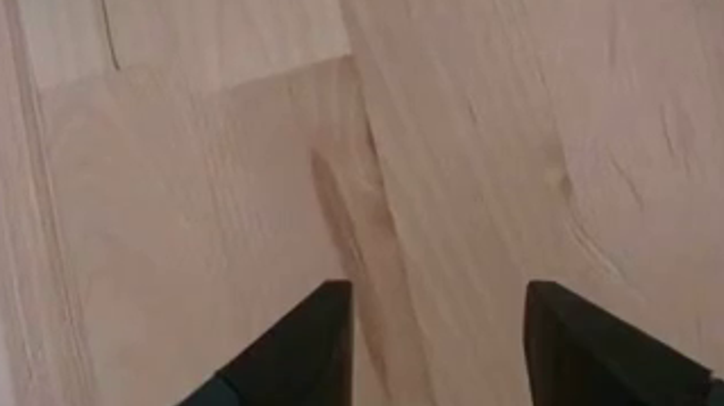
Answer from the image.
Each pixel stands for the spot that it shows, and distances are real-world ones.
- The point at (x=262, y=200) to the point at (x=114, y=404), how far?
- 72 mm
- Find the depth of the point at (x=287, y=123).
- Around 200 mm.
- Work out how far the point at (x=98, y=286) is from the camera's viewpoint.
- Maybe 212 mm.
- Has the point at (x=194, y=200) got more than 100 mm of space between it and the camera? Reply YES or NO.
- YES.
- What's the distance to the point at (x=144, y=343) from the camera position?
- 209 mm or so.
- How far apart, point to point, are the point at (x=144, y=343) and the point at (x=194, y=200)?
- Just about 43 mm.
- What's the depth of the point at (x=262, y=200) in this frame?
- The camera is 202 mm from the point at (x=262, y=200).
